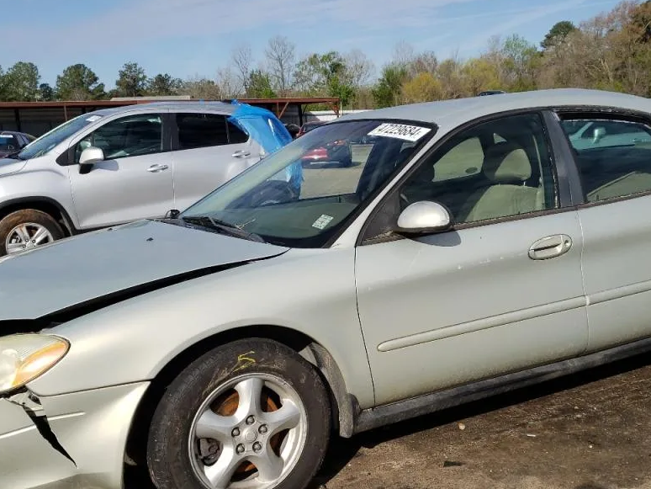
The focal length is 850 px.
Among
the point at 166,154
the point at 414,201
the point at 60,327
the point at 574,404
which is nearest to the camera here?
the point at 60,327

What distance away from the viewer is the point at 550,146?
4270mm

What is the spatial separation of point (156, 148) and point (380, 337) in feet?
21.9

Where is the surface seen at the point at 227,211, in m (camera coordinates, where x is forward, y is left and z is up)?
(4.40, 0.50, 0.17)

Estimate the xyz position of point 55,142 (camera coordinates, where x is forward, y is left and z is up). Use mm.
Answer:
(9694, 3024, 1131)

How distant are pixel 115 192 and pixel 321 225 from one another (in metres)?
6.06

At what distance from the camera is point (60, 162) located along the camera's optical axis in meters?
9.37

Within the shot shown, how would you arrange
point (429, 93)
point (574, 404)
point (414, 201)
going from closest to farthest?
point (414, 201)
point (574, 404)
point (429, 93)

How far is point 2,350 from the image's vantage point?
3.15 meters

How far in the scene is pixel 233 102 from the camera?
11203 millimetres

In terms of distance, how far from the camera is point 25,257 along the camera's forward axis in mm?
4068

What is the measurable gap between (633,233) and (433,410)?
4.70 ft

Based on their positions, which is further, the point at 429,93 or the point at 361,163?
the point at 429,93

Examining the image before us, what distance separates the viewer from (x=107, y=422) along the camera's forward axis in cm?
311

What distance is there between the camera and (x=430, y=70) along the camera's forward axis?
241 feet

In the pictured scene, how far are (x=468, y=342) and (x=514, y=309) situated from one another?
0.29m

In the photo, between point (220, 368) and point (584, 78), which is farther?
point (584, 78)

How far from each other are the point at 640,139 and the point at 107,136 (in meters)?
6.59

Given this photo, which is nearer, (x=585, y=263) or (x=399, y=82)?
(x=585, y=263)

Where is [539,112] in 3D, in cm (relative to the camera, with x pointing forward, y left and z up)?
(434, -110, 67)

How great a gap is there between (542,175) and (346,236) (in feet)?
3.83

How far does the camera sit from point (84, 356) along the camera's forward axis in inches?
122

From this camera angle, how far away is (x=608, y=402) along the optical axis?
4554 mm
